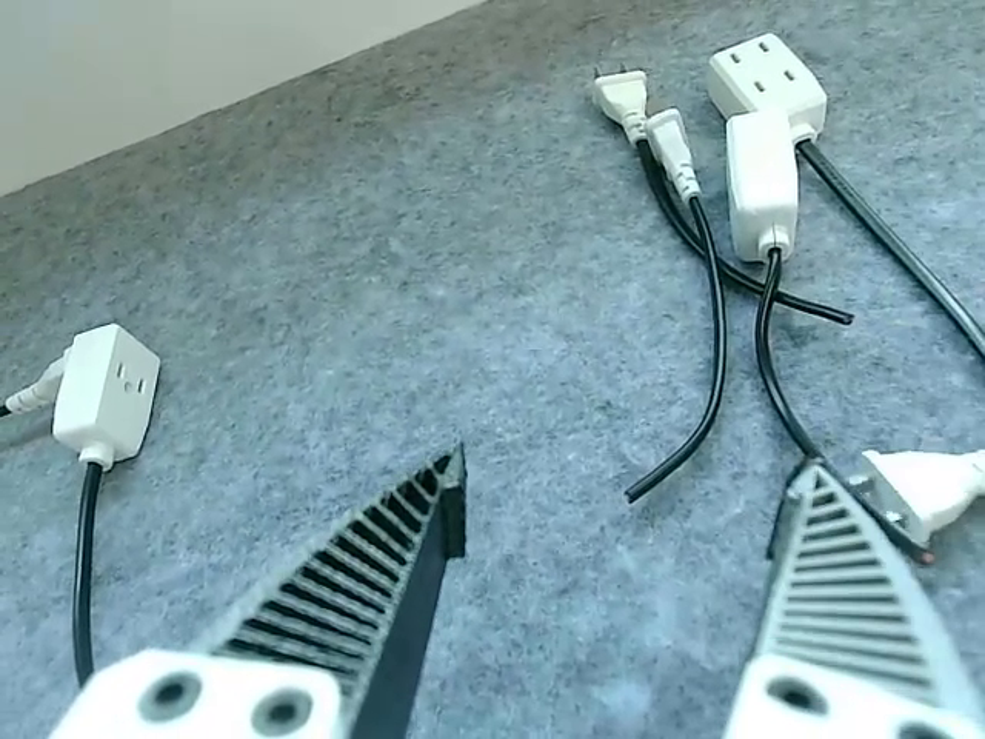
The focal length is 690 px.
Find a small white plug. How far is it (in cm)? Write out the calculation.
Position in the image: (617, 93)
Endpoints: (601, 107), (645, 107)
Span in the image = 645 − 601 = 44 px
Physical span ≈ 2.0 cm
Depth = focal length × physical span / span in the image = 690 × 2.0 / 44 = 31.4 cm
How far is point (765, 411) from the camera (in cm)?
21.0
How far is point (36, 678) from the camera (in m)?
0.23
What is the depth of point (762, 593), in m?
0.18
